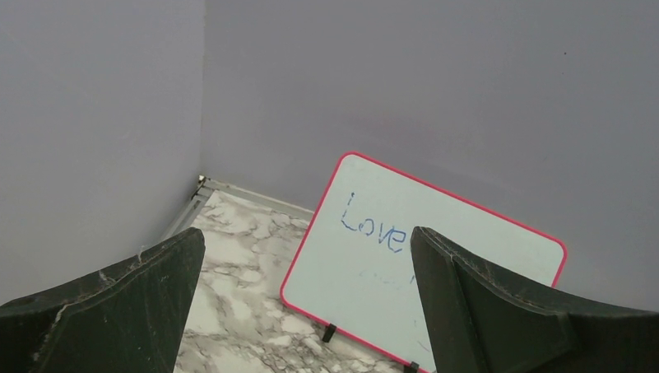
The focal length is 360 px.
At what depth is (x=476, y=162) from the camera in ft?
2.278

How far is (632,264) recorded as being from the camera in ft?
2.557

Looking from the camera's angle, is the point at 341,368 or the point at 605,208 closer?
the point at 341,368

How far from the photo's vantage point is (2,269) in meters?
0.356

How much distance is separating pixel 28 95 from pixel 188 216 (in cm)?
46.2

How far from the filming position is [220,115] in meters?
0.735

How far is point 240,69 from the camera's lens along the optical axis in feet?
2.177

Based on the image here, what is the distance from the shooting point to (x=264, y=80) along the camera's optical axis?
0.669m

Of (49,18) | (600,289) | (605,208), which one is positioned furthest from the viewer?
(600,289)

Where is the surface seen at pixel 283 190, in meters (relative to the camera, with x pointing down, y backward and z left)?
(0.010, -0.828, 0.107)

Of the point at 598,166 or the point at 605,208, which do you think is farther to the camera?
the point at 605,208

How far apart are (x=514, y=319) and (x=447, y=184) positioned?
2.280 feet

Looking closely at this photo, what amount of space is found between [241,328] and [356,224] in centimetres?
26.3

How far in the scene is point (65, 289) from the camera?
83mm

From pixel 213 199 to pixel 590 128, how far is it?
0.742 metres

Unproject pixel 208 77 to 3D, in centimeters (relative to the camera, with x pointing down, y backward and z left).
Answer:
(-21.0, -68.7, 23.4)

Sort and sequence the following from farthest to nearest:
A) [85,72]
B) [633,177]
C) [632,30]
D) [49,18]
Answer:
[633,177], [632,30], [85,72], [49,18]

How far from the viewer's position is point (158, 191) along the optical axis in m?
0.652

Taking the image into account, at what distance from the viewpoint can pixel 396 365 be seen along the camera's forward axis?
0.621 metres

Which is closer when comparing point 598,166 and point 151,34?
point 151,34

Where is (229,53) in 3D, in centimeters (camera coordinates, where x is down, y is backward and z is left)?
(-24.3, -64.8, 18.2)

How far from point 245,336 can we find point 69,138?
1.282 ft

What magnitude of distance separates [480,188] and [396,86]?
0.279m
